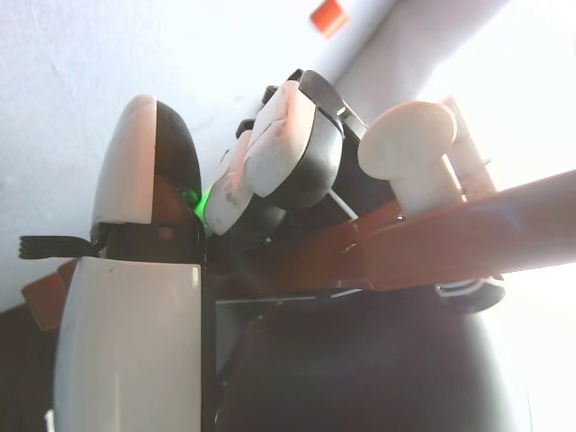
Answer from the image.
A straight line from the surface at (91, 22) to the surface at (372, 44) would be 11.8 in long.
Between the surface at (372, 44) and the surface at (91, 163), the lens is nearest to the surface at (91, 163).
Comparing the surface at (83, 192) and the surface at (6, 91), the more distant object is the surface at (83, 192).
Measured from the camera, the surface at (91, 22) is 7.1 in away.
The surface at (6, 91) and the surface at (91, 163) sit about 4.4 in from each other.
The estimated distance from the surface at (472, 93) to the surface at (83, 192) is 17.8 in.
